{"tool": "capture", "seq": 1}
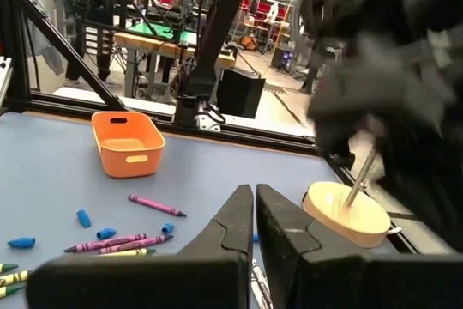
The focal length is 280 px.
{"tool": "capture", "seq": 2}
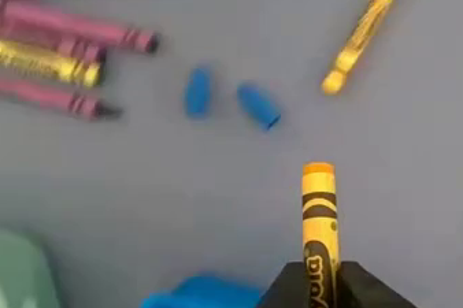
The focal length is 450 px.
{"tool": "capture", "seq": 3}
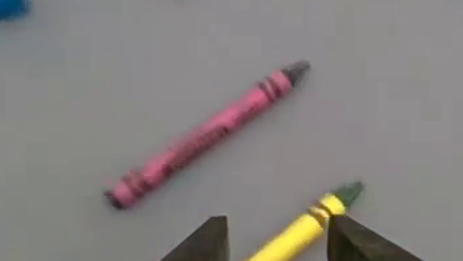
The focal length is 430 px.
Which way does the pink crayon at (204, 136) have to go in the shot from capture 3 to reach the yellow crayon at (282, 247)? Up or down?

down

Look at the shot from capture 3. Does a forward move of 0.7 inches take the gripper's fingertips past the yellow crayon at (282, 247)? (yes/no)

no

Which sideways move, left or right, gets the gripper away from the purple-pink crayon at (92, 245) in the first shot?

right

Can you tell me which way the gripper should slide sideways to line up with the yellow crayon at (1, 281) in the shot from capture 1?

left

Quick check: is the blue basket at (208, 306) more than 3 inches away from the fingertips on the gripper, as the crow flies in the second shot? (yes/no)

yes

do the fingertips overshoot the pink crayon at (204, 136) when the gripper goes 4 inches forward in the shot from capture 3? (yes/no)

yes

